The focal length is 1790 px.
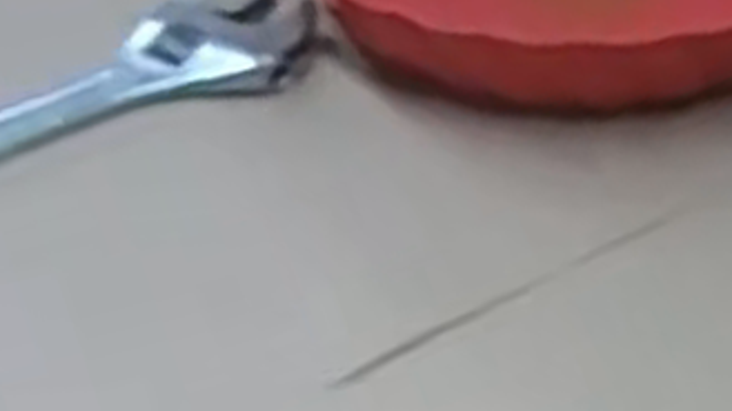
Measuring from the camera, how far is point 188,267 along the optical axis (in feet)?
2.159

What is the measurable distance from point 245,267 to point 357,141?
63 millimetres

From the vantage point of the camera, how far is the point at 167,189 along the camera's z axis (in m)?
0.653

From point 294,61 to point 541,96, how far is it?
96 millimetres

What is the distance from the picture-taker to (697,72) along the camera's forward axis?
630mm

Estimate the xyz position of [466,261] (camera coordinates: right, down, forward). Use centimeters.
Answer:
(3.7, 2.1, 66.3)

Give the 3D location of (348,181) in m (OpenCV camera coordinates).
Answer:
(-0.007, -0.009, 0.663)

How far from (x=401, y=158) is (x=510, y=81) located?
0.174ft

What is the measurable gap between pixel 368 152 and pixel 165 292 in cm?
9.1

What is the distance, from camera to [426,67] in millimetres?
645

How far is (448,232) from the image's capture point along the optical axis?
66.4 cm

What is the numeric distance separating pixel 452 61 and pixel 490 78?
1.5 cm

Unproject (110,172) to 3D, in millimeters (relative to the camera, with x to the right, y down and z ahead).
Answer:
(-93, -12, 647)

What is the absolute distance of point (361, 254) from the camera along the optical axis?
0.664 m

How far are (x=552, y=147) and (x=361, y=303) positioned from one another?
92mm

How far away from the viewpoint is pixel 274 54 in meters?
0.673

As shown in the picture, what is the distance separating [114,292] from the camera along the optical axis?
651mm

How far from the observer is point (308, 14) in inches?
27.10
